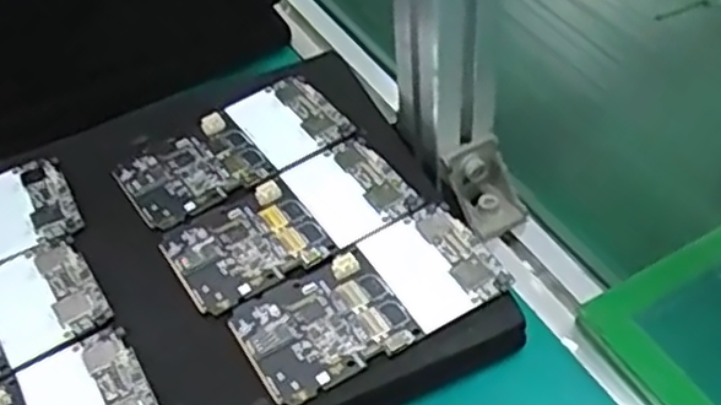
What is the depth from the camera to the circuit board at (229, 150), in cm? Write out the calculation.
Opposite edges: (131, 203), (328, 101)
Real size parallel to the image plane ≈ 12.9 cm
Apparent size = √((328 - 131)² + (203 - 101)²) = 222 px
Focal length ≈ 810 px
Depth = focal length × real size / apparent size = 810 × 12.9 / 222 = 47.1 cm
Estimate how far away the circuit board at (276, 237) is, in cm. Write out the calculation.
Opposite edges: (180, 281), (393, 170)
Real size parallel to the image plane ≈ 12.9 cm
Apparent size = √((393 - 180)² + (281 - 170)²) = 240 px
Depth = focal length × real size / apparent size = 810 × 12.9 / 240 = 43.5 cm
